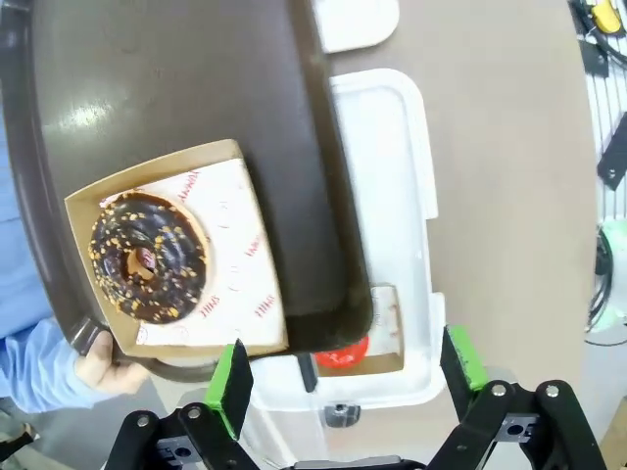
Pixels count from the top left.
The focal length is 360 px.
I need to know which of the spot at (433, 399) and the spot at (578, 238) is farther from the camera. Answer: spot at (433, 399)
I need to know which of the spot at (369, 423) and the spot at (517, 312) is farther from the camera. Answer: spot at (369, 423)
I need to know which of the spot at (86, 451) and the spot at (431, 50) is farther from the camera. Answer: spot at (86, 451)
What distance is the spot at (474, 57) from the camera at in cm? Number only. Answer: 36.0
